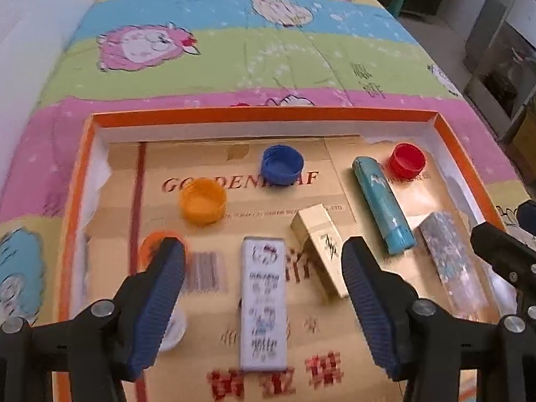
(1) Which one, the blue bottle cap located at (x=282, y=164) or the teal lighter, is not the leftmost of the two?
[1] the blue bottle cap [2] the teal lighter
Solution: 2
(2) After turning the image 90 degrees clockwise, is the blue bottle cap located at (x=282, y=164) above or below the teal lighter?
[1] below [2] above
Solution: 2
